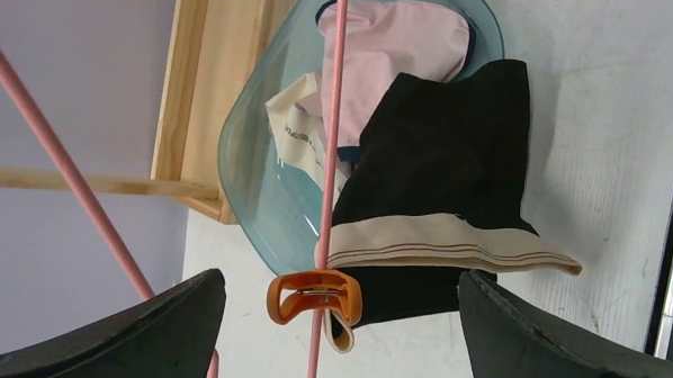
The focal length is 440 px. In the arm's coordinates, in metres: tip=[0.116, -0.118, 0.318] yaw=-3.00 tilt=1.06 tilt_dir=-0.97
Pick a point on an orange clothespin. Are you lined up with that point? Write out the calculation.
Orange clothespin: at (319, 289)
Going straight down, the gripper lands at: (515, 262)
Gap right in the image ≈ -0.021 m
Gap up in the image ≈ -0.005 m
Image right, in the arm's axes = (cos(yaw), sin(yaw)) = (cos(-3.00), sin(-3.00)) = (-0.990, -0.141)
Image up, in the arm's axes = (-sin(yaw), cos(yaw)) = (0.141, -0.990)
Move = gap right · image right + gap up · image up = -0.021 · (-0.990, -0.141) + (-0.005) · (0.141, -0.990) = (0.020, 0.008) m
New position = tip + move = (0.116, -0.118) + (0.020, 0.008) = (0.136, -0.110) m
Distance to move = √(0.020² + 0.008²) = 0.022 m
Lined up (within 0.02 m)? 0.022 ≥ 0.02, so no
